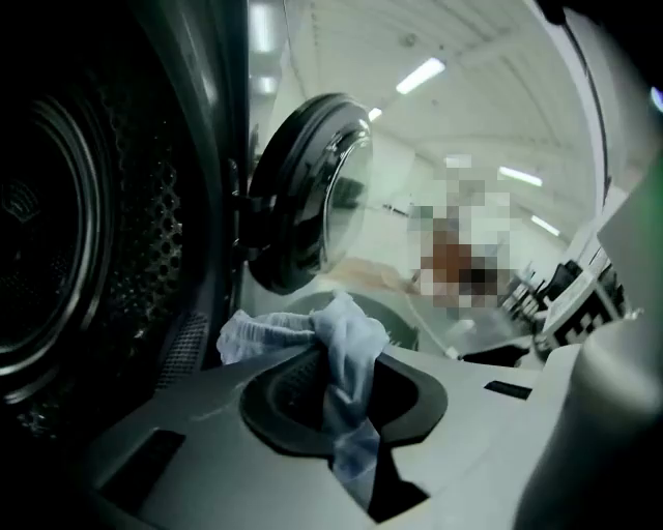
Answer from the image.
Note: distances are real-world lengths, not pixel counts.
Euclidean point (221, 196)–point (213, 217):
0.024 meters
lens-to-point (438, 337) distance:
0.740 meters
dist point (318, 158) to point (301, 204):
0.065 meters
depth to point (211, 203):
0.123 meters
